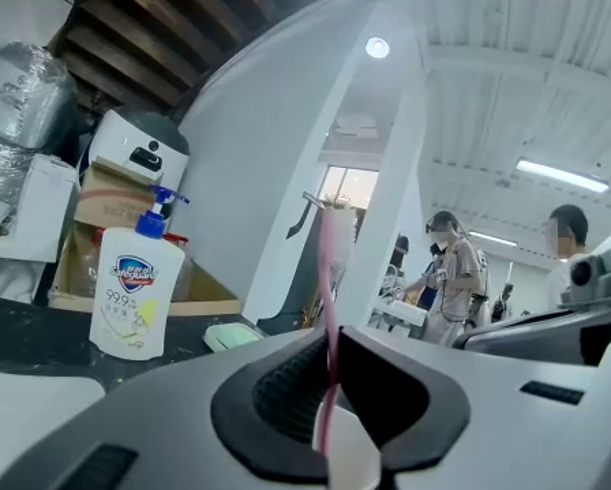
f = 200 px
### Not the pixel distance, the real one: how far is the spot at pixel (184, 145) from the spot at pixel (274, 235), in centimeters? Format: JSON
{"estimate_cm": 81.8}

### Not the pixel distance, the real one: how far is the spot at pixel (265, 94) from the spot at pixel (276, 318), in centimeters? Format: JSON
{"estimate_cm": 131.6}

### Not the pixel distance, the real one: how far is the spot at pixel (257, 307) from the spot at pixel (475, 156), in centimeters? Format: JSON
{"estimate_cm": 312.2}

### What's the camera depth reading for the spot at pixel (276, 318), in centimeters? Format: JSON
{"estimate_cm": 123.7}

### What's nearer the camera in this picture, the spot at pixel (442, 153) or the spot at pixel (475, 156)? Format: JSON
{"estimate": "spot at pixel (475, 156)"}

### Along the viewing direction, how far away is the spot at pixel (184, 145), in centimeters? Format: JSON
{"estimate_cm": 102.4}

